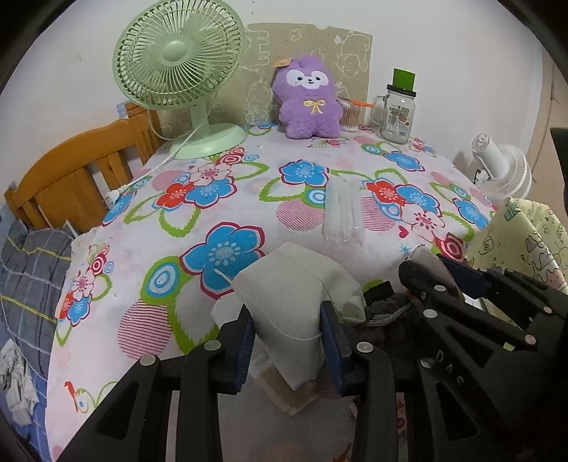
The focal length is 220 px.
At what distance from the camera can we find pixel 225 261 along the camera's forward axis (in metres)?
0.199

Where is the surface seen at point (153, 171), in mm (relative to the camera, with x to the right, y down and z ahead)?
(-251, -147, 341)

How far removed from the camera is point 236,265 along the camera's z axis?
0.196m

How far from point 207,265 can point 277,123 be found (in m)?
0.458

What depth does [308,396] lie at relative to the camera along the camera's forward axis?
110 mm

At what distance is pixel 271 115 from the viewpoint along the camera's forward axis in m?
0.490

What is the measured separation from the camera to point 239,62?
0.371m

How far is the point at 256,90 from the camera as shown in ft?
1.426

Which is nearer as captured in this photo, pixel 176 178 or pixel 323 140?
pixel 176 178

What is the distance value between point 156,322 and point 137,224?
0.154 m

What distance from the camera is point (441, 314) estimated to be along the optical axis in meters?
0.079

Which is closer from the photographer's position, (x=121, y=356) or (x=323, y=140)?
(x=121, y=356)

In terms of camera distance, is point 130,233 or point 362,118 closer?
point 130,233

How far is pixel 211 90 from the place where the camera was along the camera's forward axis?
276mm

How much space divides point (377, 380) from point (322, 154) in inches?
14.57

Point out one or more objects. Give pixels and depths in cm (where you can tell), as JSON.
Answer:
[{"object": "clear plastic packet", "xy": [342, 210]}, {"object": "white soft pouch", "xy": [291, 284], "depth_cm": 11.8}, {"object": "flowered tablecloth", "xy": [170, 227], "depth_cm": 23.3}, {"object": "glass jar mug", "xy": [397, 113]}, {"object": "wooden headboard", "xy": [71, 177]}, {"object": "green desk fan", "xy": [177, 71]}]

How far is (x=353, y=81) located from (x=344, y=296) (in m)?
0.571

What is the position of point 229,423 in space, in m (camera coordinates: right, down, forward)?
(-0.038, 0.117, 0.107)
